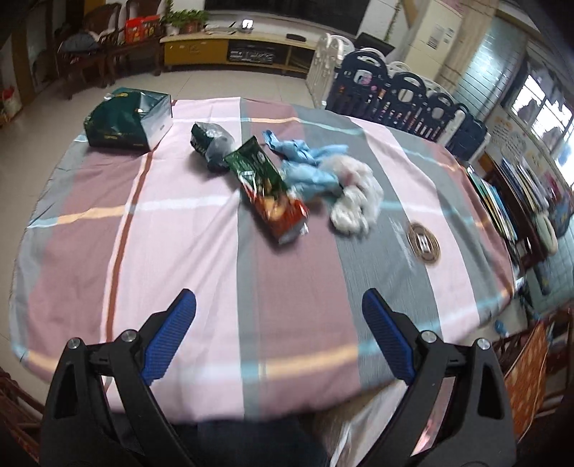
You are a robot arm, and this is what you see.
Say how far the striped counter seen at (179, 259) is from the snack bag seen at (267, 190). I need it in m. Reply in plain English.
I get 0.129m.

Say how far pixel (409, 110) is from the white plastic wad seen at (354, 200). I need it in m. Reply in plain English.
I get 1.626m.

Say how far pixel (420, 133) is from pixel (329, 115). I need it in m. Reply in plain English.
I get 1.568m.

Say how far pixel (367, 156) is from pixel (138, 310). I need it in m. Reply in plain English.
I get 0.456m.

